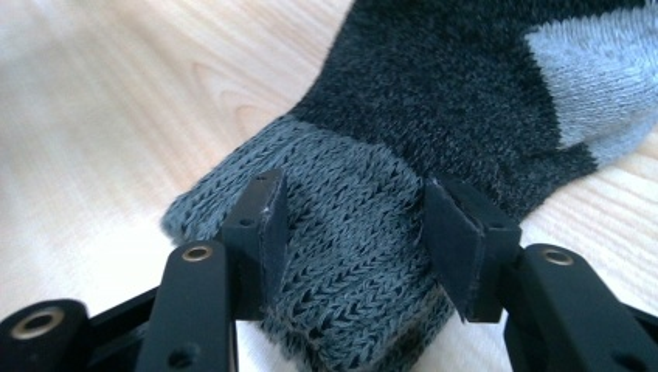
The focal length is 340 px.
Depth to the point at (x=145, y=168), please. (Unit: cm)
15.4 cm.

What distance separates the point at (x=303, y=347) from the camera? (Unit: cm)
That's 8.9 cm.

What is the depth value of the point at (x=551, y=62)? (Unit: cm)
I'd estimate 12.6 cm.

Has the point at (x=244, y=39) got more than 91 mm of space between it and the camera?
Yes

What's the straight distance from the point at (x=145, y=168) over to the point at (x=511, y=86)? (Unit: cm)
My estimate is 16.0 cm.

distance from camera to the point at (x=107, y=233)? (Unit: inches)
That's 5.5 in.

